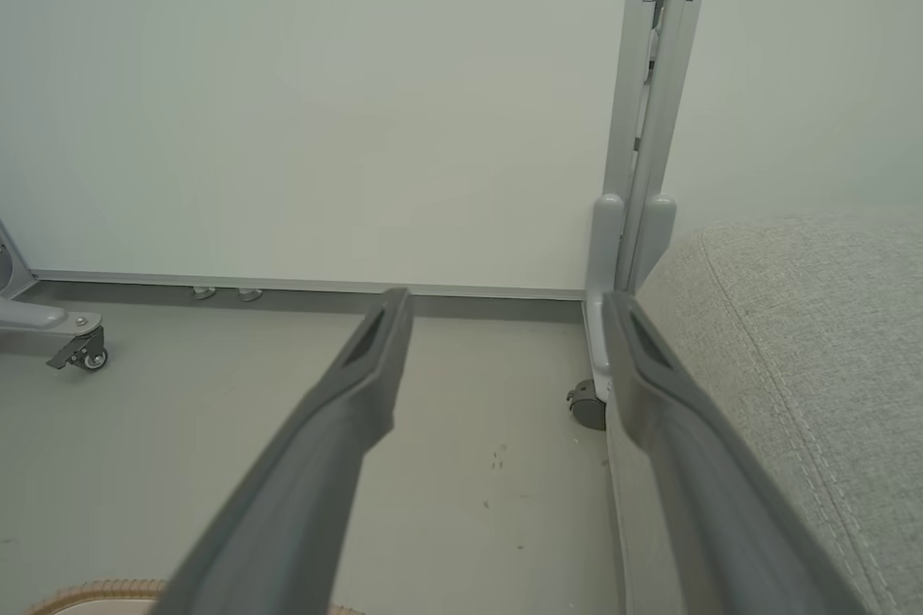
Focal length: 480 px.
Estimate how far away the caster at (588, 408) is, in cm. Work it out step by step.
Real size ~ 5.9 cm
Edges: (576, 387), (600, 429)
Apparent size = sqrt((600 - 576)**2 + (429 - 387)**2) = 48 px
Depth = focal length * real size / apparent size = 480 * 5.9 / 48 = 59.0 cm
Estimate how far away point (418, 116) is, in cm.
59.4
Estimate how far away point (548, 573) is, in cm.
45.8
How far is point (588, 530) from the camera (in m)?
0.490
